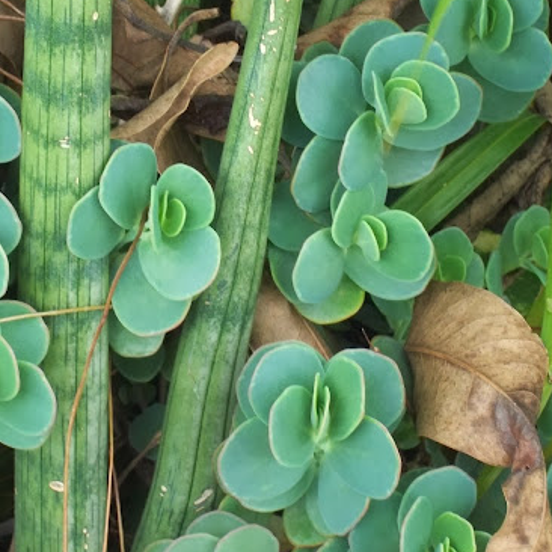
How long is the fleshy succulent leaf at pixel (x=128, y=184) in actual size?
close to 27 mm
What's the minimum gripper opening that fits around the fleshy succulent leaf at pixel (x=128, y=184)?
Probably around 16 mm.
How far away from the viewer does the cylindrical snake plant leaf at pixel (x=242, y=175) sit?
Somewhere near 559 mm.
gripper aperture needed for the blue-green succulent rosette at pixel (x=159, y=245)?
Best guess: 47 mm.
